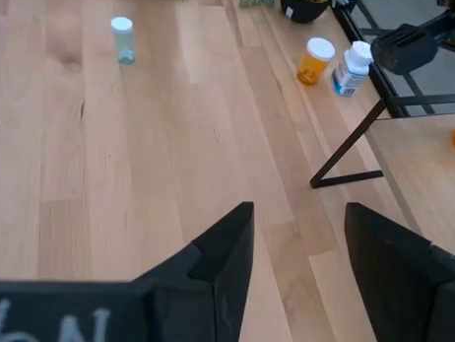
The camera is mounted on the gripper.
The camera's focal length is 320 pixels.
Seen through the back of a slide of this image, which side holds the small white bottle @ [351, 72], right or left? Left.
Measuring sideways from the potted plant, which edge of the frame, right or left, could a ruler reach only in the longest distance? Left.
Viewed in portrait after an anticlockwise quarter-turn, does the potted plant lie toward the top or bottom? Top.
